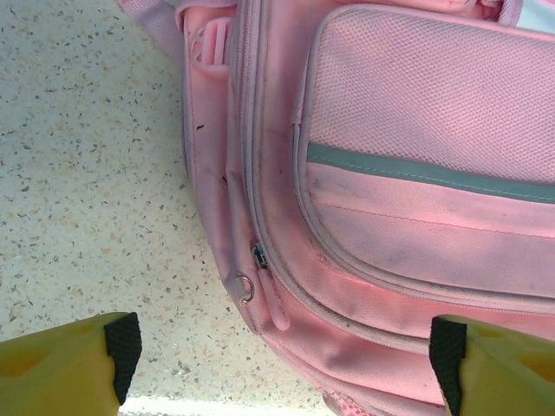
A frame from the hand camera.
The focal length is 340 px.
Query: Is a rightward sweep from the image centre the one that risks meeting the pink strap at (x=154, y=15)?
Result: no
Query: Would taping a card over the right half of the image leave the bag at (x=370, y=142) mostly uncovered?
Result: no
